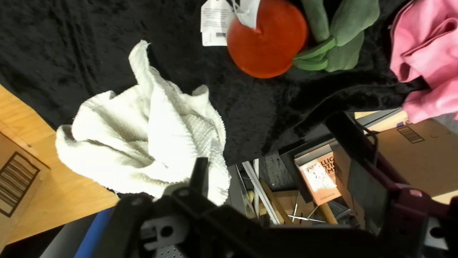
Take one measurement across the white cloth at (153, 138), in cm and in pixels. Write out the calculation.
True size ≈ 18.6 cm
Opposite edges: (95, 96), (227, 192)
Size in pixels = √((227 - 95)² + (192 - 96)²) = 163 px
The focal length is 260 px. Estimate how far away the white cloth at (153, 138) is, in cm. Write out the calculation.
Depth = focal length × true size / size in pixels = 260 × 18.6 / 163 = 29.7 cm
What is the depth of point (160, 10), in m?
0.262
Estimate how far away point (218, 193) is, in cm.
30.8
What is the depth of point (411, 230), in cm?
8.5
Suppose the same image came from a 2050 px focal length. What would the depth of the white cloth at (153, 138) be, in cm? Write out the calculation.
Depth = focal length × true size / size in pixels = 2050 × 18.6 / 163 = 233.9 cm
